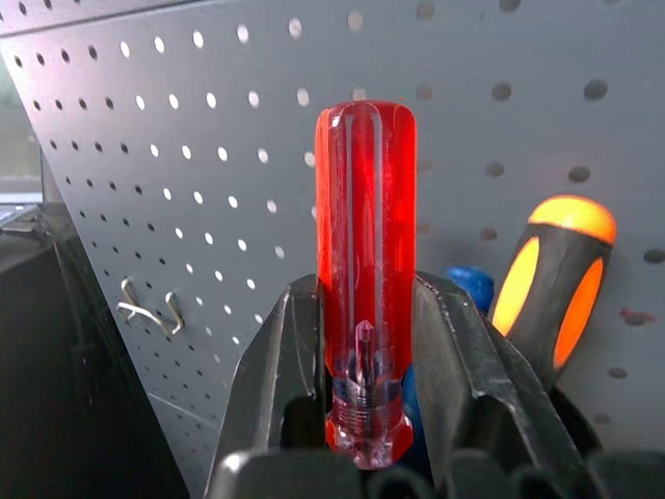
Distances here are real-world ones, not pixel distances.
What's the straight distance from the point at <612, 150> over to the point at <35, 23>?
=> roughly 11 inches
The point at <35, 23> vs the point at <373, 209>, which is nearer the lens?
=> the point at <373, 209>
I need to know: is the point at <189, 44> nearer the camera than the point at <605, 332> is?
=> no
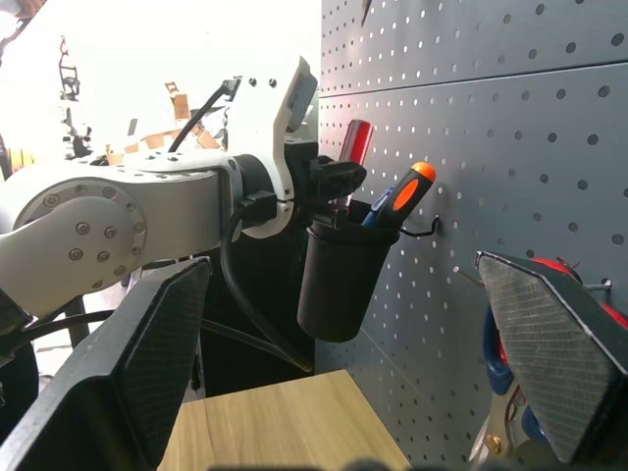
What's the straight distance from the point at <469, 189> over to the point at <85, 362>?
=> roughly 11 inches
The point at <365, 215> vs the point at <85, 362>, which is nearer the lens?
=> the point at <85, 362>
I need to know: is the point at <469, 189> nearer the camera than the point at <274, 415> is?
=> yes
